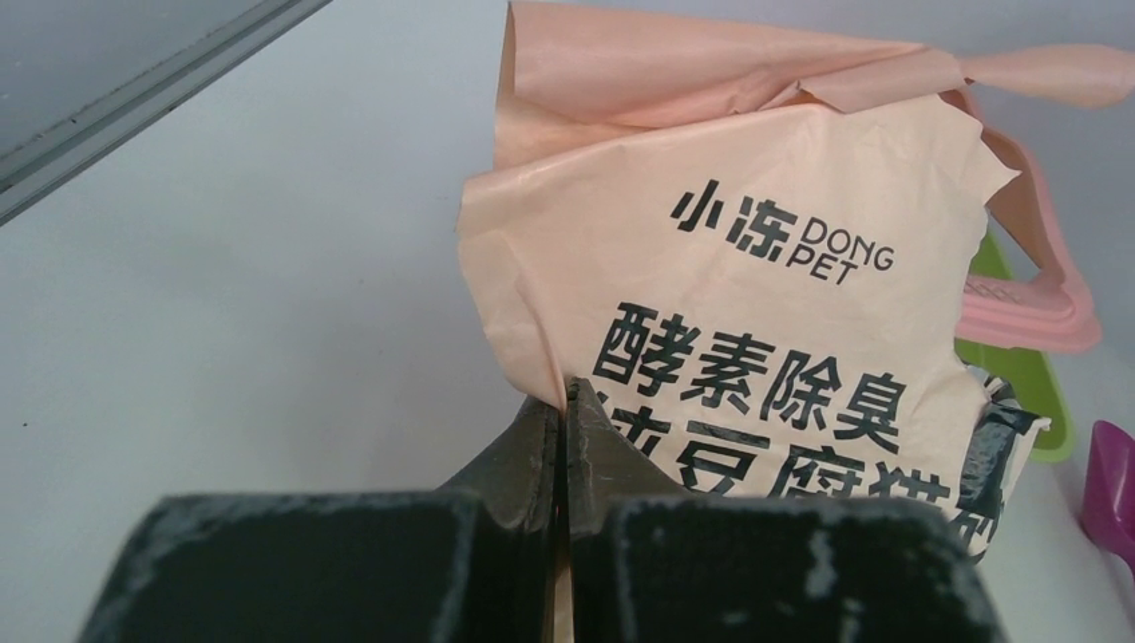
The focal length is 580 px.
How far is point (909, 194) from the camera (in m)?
0.15
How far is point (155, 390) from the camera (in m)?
0.26
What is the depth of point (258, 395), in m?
0.28
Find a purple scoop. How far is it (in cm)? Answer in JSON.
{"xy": [1108, 488], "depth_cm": 50.6}
